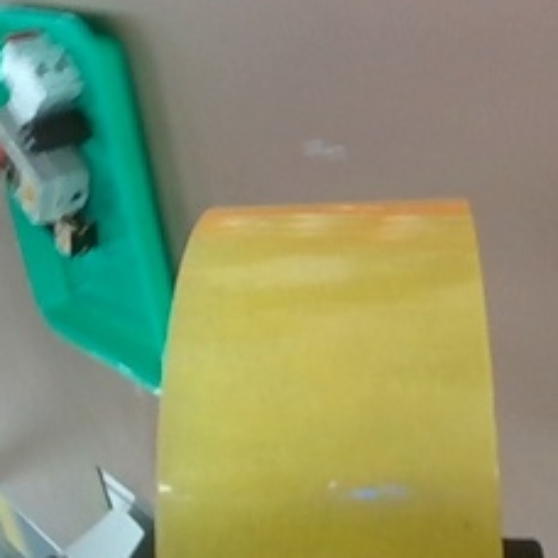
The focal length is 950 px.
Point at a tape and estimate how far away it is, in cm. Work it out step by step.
Location: (326, 446)
Edges: (157, 514), (497, 497)
Size in the image = √((497 − 157)² + (514 − 497)²) = 340 px
True size ≈ 5.3 cm
Distance = focal length × true size ÷ size in the image = 950 × 5.3 ÷ 340 = 14.8 cm
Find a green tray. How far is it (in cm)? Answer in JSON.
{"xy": [104, 299], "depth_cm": 92.1}
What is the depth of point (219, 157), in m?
0.677
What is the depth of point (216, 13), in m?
0.616
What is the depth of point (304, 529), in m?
0.145
